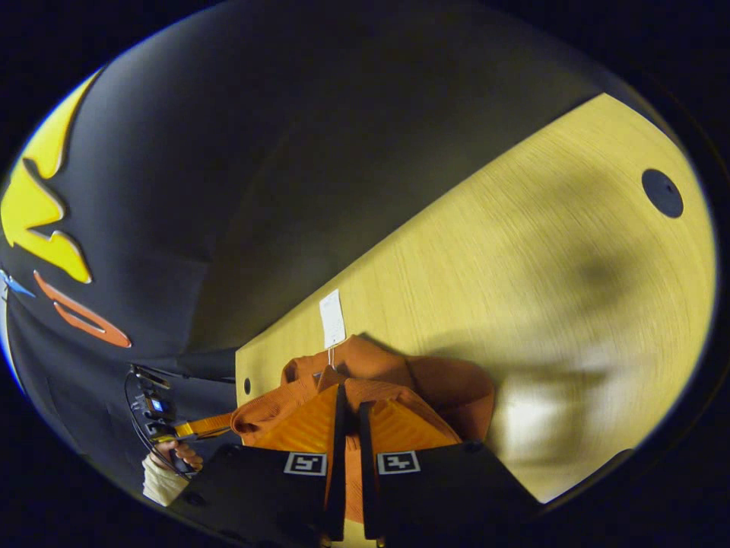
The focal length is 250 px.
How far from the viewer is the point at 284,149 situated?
0.154 meters

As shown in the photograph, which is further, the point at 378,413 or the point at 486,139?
the point at 486,139

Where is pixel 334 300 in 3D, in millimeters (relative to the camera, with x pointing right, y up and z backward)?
(-45, -45, -366)

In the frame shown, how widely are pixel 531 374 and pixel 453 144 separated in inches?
9.48

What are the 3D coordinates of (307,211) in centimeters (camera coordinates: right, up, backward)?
(-5.4, 6.9, -22.5)

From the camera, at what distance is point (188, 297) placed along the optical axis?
27.3 centimetres

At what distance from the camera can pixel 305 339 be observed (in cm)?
39.4

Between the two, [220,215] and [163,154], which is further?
[220,215]

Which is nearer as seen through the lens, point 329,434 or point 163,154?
point 329,434

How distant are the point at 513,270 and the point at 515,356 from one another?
8.4 cm

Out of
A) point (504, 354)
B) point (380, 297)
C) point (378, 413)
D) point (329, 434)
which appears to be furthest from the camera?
point (380, 297)

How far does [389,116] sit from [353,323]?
0.274 meters

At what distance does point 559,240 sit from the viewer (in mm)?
162

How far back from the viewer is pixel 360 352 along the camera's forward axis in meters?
0.264

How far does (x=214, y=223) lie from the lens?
187mm

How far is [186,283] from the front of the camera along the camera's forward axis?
9.72 inches

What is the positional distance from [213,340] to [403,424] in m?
0.535

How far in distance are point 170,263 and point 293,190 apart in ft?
0.529

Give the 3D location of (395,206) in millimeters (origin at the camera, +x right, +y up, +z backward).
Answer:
(34, 85, -265)

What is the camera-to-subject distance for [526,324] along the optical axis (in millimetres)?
166

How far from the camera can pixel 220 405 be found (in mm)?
731

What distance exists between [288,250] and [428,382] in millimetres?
216

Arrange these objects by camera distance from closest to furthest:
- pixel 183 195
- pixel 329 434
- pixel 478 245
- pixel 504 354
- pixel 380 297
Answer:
pixel 329 434
pixel 183 195
pixel 504 354
pixel 478 245
pixel 380 297
